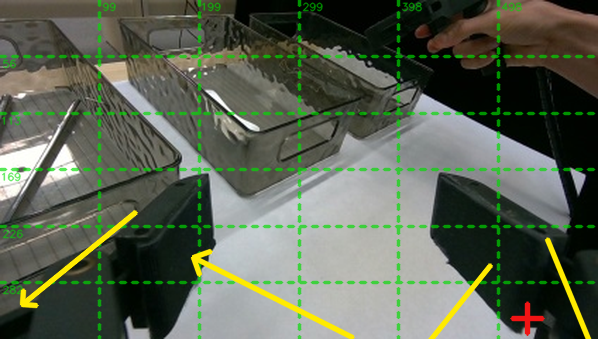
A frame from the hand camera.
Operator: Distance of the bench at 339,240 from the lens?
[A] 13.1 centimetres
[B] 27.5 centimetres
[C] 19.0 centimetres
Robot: [B]
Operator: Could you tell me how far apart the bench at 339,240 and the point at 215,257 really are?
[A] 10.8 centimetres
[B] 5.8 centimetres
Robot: [A]
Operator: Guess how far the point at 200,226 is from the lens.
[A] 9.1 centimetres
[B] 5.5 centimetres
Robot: [A]
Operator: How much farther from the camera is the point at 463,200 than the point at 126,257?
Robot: 2.1 centimetres
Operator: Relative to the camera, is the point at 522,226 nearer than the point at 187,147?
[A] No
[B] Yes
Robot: [B]
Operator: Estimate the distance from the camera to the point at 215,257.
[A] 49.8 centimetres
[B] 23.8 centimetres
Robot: [B]
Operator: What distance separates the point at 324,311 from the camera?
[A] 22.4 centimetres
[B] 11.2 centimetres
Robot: [A]
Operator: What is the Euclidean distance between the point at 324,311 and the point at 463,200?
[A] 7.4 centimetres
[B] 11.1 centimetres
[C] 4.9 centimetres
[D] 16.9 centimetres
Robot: [D]
